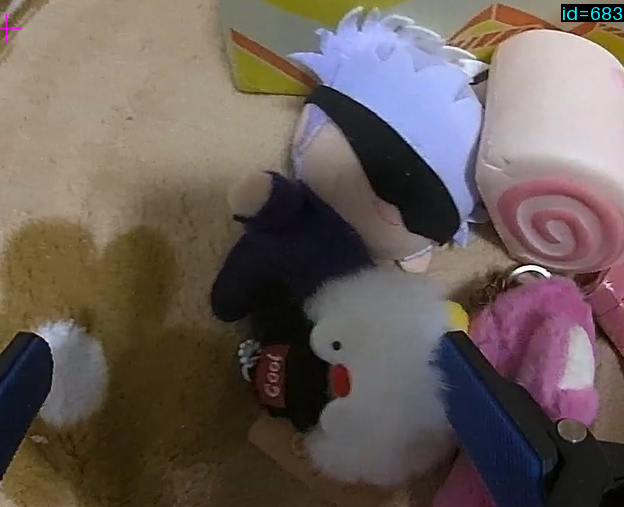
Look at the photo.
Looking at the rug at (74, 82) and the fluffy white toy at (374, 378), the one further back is the rug.
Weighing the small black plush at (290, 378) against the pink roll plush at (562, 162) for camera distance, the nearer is the pink roll plush.
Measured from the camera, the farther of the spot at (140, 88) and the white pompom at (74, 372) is the spot at (140, 88).
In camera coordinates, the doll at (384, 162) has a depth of 118 mm.
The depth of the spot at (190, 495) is 125 mm.
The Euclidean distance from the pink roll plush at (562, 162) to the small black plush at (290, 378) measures 92 mm.
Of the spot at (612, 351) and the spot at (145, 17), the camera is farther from the spot at (145, 17).
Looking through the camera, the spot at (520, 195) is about 116 mm away.
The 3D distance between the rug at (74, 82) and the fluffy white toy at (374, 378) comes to 171 mm.
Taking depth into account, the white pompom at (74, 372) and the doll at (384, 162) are 119 mm apart.
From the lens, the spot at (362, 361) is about 107 mm away.
